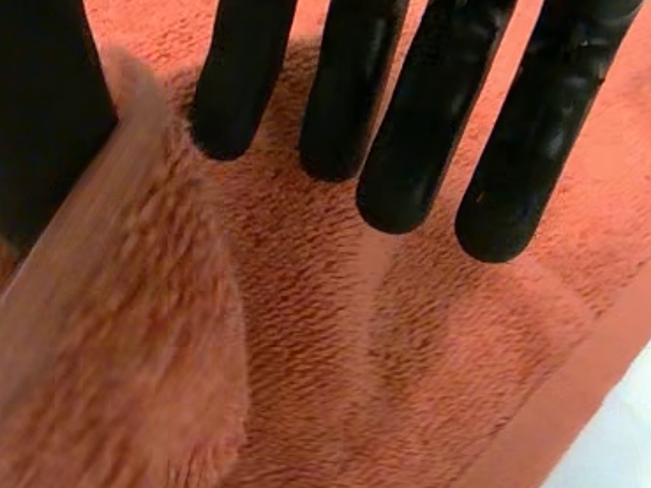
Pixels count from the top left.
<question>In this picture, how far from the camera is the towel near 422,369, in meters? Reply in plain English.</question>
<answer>The towel near 422,369 appears at a camera distance of 0.158 m.</answer>
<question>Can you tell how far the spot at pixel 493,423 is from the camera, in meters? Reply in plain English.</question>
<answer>Relative to the camera, the spot at pixel 493,423 sits at a depth of 0.155 m.</answer>
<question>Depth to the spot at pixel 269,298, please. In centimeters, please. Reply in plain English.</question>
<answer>From where the picture was taken, the spot at pixel 269,298 is about 16.1 cm away.</answer>
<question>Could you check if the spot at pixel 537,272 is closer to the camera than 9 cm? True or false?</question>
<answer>false</answer>
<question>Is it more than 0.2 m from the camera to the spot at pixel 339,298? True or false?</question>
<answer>false</answer>
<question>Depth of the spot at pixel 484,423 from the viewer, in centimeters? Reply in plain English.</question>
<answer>From the lens, the spot at pixel 484,423 is about 15.5 cm away.</answer>
